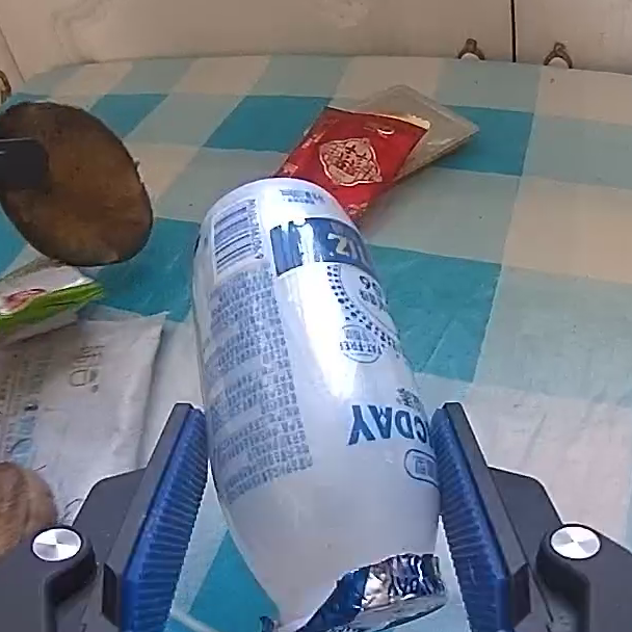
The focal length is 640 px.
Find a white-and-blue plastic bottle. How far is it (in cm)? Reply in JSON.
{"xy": [301, 364], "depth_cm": 10.8}
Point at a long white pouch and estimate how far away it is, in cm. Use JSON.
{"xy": [62, 395], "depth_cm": 20.4}
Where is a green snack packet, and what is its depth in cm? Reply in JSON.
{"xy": [31, 301], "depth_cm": 21.1}
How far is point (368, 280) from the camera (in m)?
0.125
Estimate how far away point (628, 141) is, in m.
0.282
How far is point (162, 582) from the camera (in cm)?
8.1
